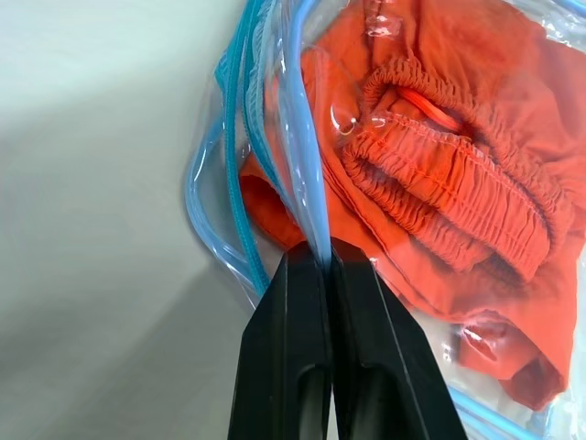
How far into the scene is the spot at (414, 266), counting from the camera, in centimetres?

about 12.1 centimetres

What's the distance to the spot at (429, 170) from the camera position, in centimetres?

about 11.5 centimetres

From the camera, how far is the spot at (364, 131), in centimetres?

about 11.6 centimetres

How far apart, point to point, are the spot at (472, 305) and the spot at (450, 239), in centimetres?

about 3.0 centimetres

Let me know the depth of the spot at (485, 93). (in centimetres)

about 12.8 centimetres

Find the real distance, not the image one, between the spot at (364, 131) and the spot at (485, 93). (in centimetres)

about 5.1 centimetres

